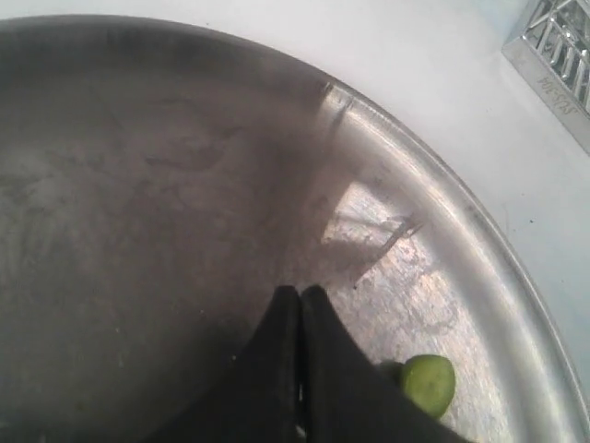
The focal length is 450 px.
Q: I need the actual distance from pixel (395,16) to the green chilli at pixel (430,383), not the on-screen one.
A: 0.192 meters.
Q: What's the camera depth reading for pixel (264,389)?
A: 0.072 meters.
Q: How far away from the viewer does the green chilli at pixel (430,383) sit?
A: 0.140 meters.
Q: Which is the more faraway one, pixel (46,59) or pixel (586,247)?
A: Pixel (586,247).
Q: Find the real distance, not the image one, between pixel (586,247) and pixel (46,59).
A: 0.272 meters.
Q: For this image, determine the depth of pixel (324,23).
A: 0.209 meters.
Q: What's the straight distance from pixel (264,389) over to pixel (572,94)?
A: 0.318 meters.
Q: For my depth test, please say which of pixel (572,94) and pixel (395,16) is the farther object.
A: Pixel (572,94).
